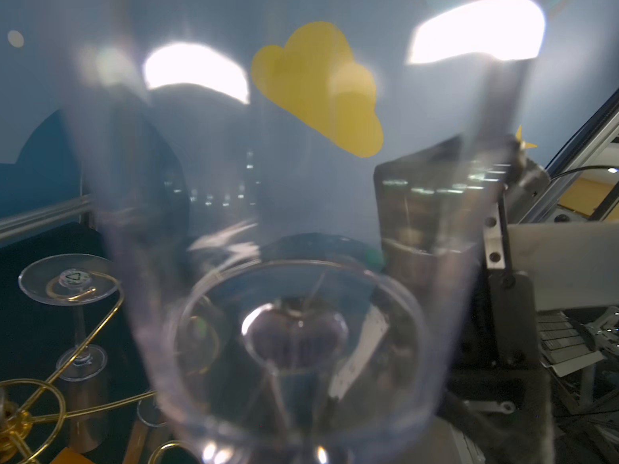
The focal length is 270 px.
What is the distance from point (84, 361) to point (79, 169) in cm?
63.7

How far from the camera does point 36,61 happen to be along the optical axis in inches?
20.44

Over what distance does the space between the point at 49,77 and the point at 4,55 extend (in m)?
0.082

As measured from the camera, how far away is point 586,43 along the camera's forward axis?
556 millimetres

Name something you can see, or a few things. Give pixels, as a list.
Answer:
- bowl (298,284)

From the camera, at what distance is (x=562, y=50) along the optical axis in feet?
1.843

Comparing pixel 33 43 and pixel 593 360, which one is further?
pixel 593 360

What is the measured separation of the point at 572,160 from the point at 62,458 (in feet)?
3.373

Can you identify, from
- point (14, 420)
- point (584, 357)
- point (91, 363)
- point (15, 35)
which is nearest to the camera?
point (14, 420)

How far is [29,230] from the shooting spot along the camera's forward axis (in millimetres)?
576

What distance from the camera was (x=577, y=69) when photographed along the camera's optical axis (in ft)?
1.869

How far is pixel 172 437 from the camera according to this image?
0.153 m

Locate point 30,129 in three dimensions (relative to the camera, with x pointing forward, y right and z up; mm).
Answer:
(547, -584, 200)

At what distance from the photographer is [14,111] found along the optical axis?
509 millimetres

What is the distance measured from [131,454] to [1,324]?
645 millimetres

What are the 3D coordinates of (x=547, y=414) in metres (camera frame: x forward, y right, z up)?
(0.139, 0.125, -0.090)

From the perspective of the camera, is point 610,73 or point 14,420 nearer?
point 14,420

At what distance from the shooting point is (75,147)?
66.1 cm
